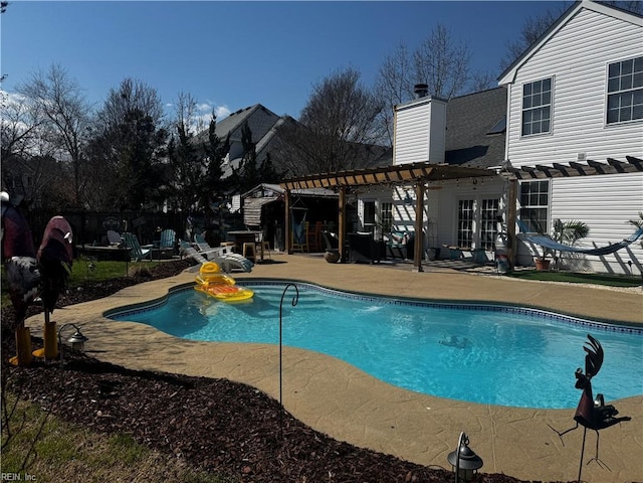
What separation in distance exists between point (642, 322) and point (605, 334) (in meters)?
0.54

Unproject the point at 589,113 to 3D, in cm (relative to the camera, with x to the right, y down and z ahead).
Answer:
(712, -340, 1108)

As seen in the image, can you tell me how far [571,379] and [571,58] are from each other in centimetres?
992

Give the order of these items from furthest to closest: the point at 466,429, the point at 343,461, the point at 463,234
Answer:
1. the point at 463,234
2. the point at 466,429
3. the point at 343,461

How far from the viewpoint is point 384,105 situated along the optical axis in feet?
84.9

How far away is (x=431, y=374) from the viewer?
219 inches

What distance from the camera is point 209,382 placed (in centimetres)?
399

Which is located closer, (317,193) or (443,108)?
(443,108)

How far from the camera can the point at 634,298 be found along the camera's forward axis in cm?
829

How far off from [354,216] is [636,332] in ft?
44.9

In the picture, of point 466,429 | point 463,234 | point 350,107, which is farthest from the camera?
point 350,107

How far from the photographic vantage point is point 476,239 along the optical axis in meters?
13.8

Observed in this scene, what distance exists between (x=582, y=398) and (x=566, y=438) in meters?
0.74

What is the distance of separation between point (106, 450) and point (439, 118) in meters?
14.6

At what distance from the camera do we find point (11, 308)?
6.57 meters

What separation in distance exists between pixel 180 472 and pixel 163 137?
1062 inches

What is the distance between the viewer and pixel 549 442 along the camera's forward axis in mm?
3020

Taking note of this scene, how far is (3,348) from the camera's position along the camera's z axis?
4523mm

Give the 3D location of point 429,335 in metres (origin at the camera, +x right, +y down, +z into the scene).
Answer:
(1.86, 1.62, 7.18)

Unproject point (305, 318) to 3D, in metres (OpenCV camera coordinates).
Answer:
(-0.31, 1.54, 8.34)

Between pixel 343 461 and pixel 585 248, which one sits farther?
pixel 585 248

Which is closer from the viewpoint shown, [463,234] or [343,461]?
[343,461]

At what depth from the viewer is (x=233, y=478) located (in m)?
2.48
